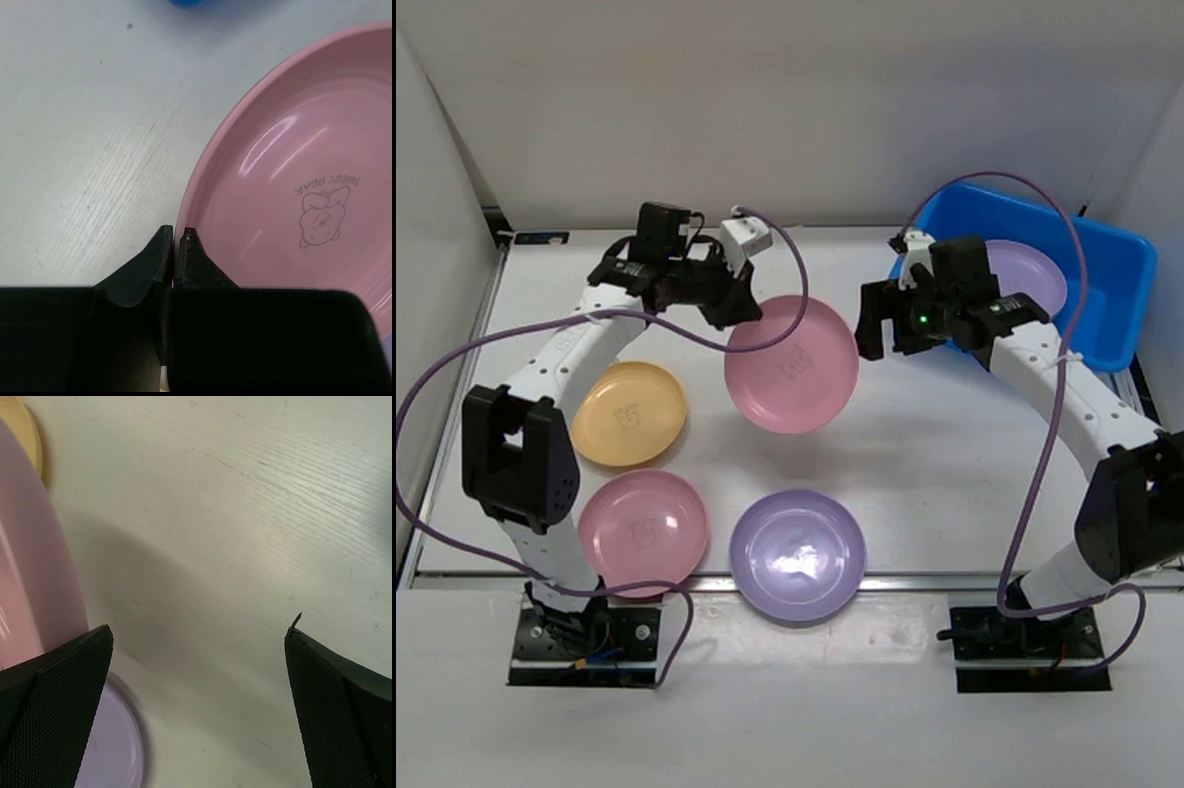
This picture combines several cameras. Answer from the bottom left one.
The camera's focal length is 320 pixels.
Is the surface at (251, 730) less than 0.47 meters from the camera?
Yes
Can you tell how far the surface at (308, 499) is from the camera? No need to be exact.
Approximately 0.29 meters
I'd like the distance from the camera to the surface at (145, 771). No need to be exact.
Approximately 0.37 meters
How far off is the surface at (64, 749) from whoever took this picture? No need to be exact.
Approximately 0.10 meters
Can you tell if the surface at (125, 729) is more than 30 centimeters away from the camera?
Yes
